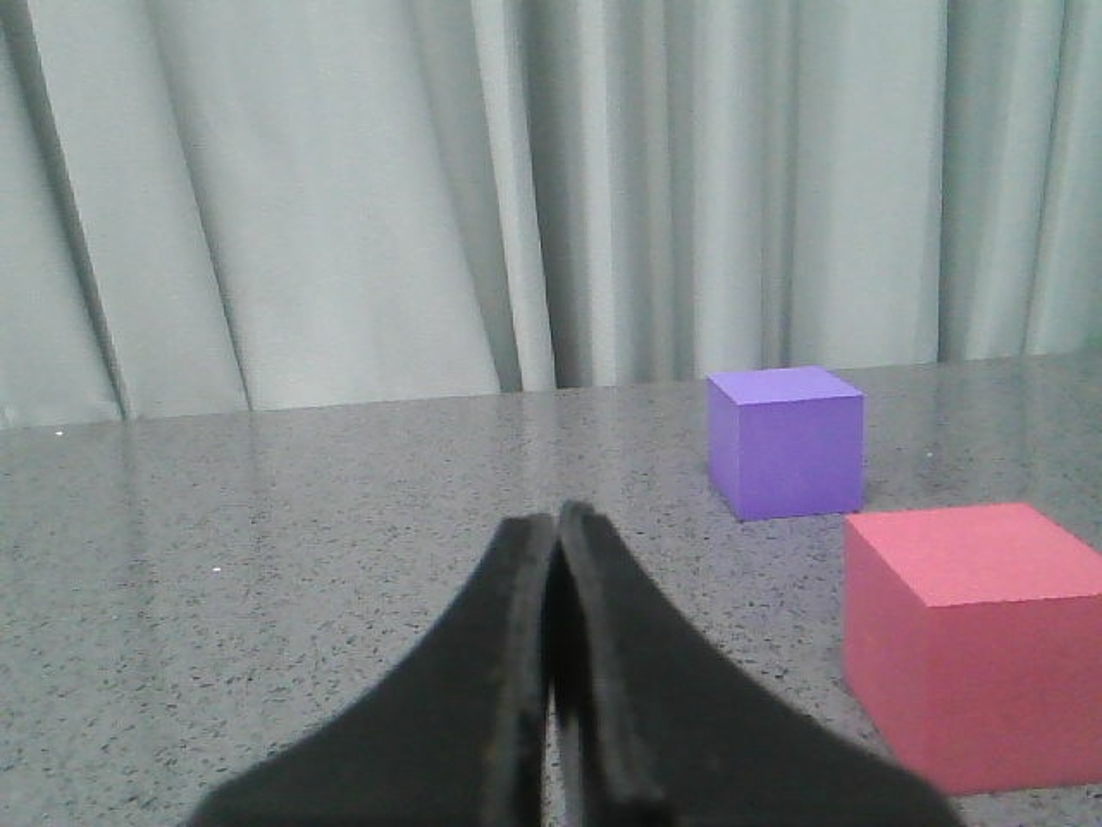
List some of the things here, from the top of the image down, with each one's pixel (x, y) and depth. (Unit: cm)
1. white curtain: [207, 205], 64.0 cm
2. purple block: [784, 441], 40.4 cm
3. red block: [973, 634], 22.2 cm

